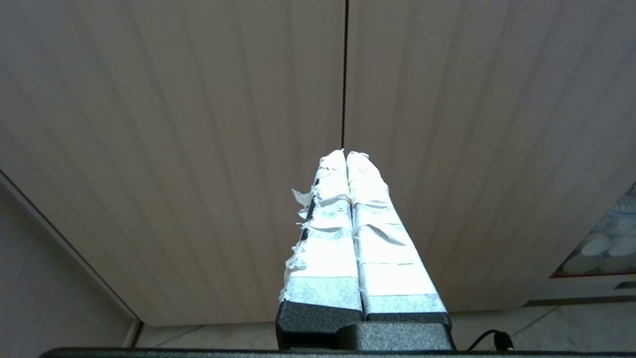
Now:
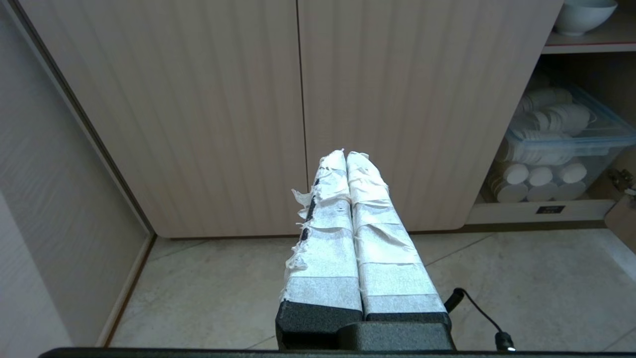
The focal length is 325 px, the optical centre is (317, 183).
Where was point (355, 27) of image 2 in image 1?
[430, 94]
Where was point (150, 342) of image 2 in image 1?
out of view
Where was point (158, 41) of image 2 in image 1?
[133, 117]
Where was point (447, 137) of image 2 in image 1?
[528, 220]
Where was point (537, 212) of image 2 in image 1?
[617, 287]
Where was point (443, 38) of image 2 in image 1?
[555, 106]
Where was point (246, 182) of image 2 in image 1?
[259, 272]
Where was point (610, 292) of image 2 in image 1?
out of view
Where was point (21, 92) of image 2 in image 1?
out of view
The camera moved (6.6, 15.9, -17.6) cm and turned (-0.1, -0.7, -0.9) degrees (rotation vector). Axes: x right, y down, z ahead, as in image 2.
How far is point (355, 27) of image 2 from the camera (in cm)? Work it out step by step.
Same point in image 1: (430, 94)
Lens distortion: small
With the camera's turn undone = (430, 94) rotated by (0.1, 0.7, 0.9) degrees = (436, 95)
Parallax in x = 436 - 355 = 81 px
Pixels from centre = 436 - 317 = 119 px
Depth = (focal length * move right - pixels from centre * move ahead) / parallax = (325 * 6.6 - 119 * (-17.6)) / 81 = (2145 - (-2094.4)) / 81 = 4239.4 / 81 = 52.3 cm
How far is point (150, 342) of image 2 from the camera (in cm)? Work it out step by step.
Same point in image 1: out of view, so can't triangulate
Depth: about 73.8 cm
